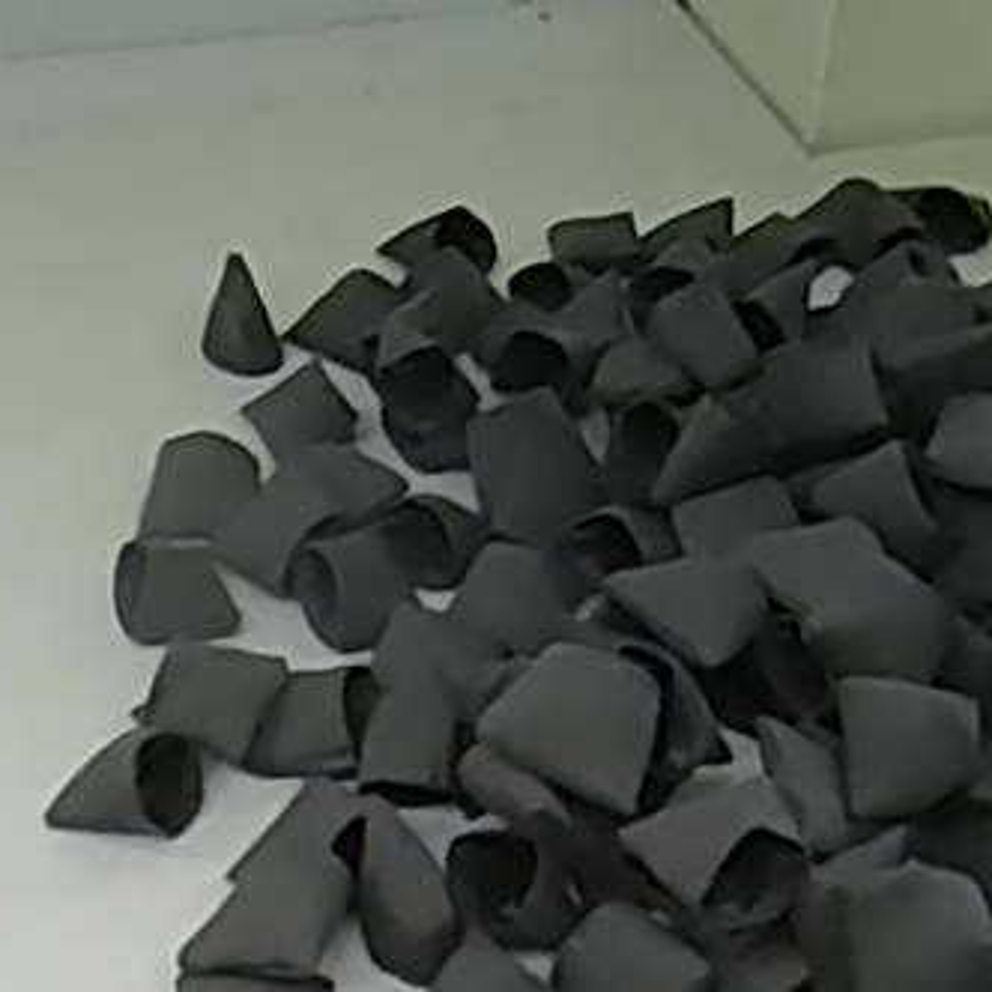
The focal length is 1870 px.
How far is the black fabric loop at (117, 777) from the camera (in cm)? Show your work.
Endpoints: (49, 804), (201, 804)
Physical size ≈ 4.4 cm
Apparent size = 201 - 49 = 152 px
Distance from the camera = focal length · physical size / apparent size = 1870 · 4.4 / 152 = 54.1 cm
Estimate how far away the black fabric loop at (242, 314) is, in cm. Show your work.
Endpoints: (227, 253), (277, 370)
Physical size ≈ 4.8 cm
Apparent size = √((277 - 227)² + (370 - 253)²) = 127 px
Distance from the camera = focal length · physical size / apparent size = 1870 · 4.8 / 127 = 70.7 cm
